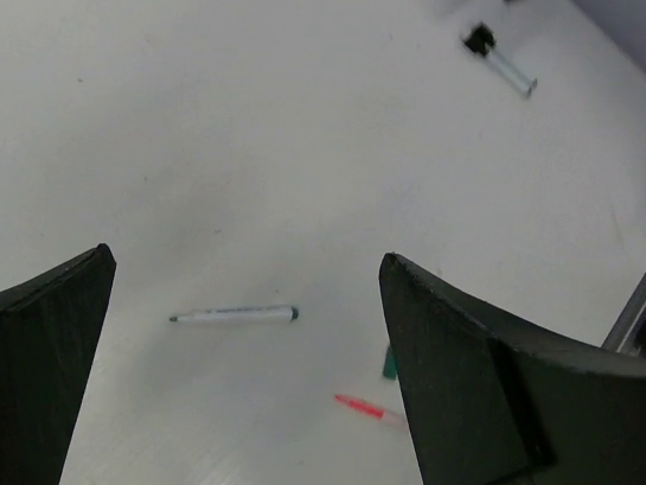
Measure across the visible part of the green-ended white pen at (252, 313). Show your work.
Physical size: about 11.0 cm
Edges: (172, 315), (297, 312)
Apparent size = sqrt((297 - 172)^2 + (315 - 312)^2) = 125 px
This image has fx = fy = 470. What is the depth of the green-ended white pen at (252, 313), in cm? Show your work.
Distance from the camera = focal length * physical size / apparent size = 470 * 11.0 / 125 = 41.4 cm
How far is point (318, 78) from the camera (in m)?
0.504
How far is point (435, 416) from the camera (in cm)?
10.1
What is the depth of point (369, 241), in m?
0.459
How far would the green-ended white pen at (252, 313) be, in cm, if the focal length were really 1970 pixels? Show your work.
Distance from the camera = focal length * physical size / apparent size = 1970 * 11.0 / 125 = 173.4 cm
